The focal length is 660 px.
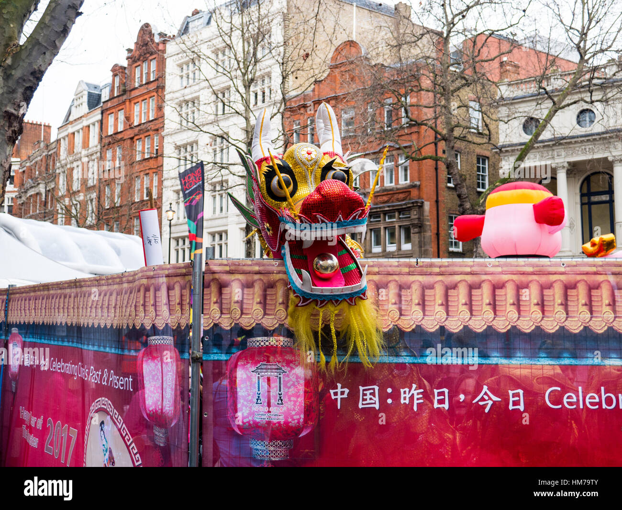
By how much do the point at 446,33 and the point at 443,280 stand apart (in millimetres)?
17055

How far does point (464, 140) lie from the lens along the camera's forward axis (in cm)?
2188

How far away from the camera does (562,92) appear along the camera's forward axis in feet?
63.1

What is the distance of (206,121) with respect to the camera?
37.1 meters

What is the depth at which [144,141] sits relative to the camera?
4572 cm

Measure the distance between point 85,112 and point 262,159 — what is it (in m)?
52.5

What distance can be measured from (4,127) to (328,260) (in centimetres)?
493

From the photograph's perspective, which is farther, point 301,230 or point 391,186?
point 391,186

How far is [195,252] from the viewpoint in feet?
13.2

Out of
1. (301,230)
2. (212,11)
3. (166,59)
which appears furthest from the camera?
(166,59)

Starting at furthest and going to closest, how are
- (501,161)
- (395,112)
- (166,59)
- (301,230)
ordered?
1. (166,59)
2. (501,161)
3. (395,112)
4. (301,230)

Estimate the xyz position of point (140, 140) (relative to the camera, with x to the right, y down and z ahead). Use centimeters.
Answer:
(-1177, -793, 4594)

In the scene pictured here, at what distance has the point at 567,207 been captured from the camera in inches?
1305

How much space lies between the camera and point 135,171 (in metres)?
39.1

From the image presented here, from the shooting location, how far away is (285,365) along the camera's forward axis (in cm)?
423

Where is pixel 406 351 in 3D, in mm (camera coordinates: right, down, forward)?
(615, 622, 4258)

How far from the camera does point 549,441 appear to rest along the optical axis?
4.16 m

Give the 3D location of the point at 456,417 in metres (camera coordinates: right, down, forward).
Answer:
(0.92, 1.02, 4.19)

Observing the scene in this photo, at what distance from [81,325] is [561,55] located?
39724mm

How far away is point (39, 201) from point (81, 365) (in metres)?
49.9

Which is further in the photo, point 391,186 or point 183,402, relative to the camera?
point 391,186

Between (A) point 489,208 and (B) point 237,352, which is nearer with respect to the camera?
(B) point 237,352

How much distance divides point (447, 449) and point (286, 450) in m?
1.01
